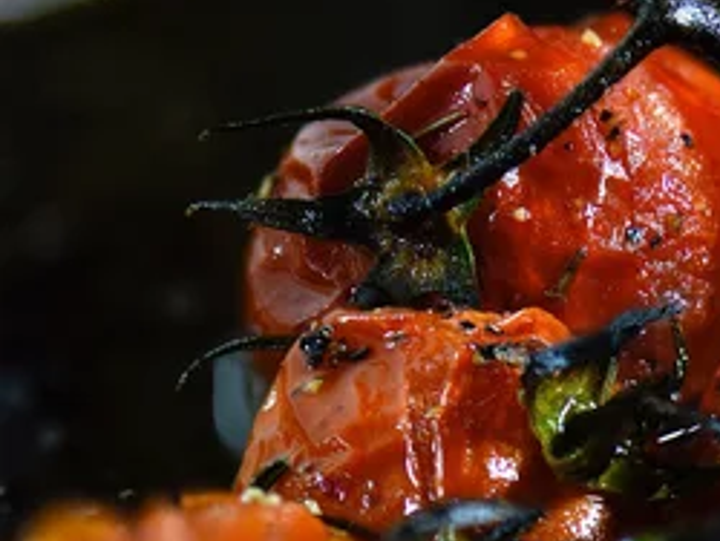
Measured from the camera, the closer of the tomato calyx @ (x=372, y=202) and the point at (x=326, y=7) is the tomato calyx @ (x=372, y=202).
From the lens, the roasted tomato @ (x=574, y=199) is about 21.6 cm away.
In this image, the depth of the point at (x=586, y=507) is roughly 19.6 cm.
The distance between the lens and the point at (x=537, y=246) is 21.5 cm.
